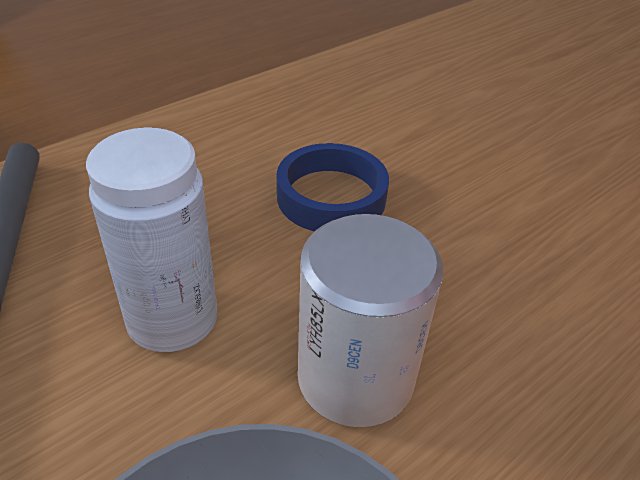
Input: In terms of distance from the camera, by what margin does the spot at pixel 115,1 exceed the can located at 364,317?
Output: 2.592 m
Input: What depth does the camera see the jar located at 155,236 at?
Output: 0.322 m
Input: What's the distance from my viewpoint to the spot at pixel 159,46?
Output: 2.556 m
